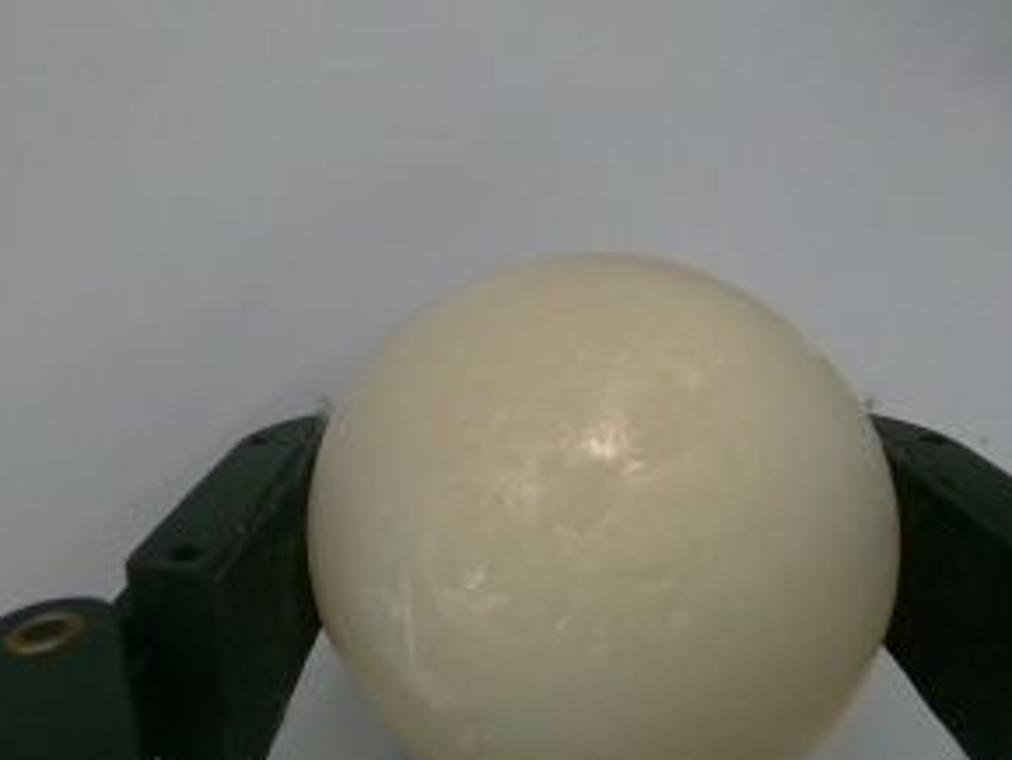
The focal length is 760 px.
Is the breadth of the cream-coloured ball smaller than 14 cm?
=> yes
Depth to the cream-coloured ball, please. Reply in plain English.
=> The cream-coloured ball sits 6.9 cm from the camera.
